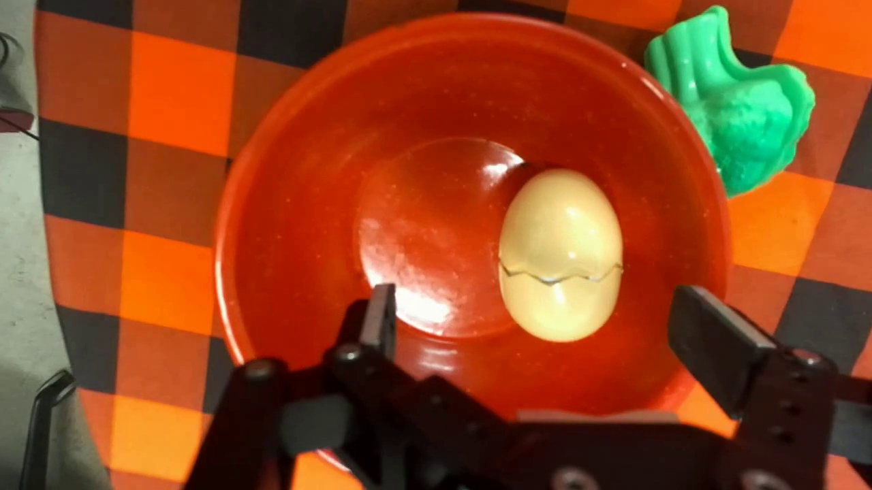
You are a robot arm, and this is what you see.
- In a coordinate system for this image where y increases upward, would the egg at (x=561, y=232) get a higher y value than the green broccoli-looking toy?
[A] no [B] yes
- [A] no
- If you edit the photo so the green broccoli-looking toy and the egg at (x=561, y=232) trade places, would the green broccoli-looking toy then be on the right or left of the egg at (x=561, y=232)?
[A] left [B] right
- [A] left
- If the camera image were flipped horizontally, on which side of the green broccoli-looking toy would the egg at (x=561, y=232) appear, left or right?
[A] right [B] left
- [A] right
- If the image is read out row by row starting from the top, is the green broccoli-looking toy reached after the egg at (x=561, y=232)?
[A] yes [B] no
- [B] no
